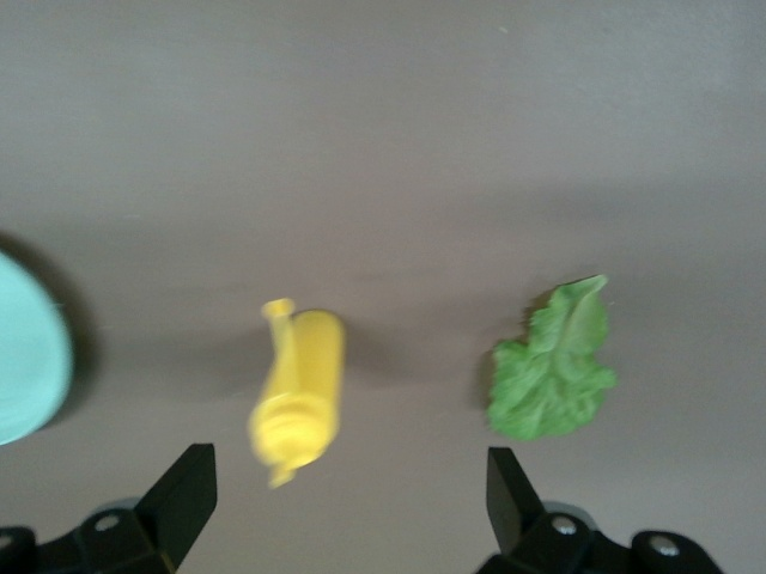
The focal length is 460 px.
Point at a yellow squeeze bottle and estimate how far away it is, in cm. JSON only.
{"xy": [293, 421], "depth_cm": 26.1}
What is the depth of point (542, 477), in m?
0.473
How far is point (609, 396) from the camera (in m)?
0.445
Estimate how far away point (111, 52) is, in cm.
32.7
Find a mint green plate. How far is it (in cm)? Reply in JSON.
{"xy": [36, 343], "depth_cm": 38.8}
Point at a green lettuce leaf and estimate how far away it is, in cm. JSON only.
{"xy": [548, 382], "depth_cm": 42.6}
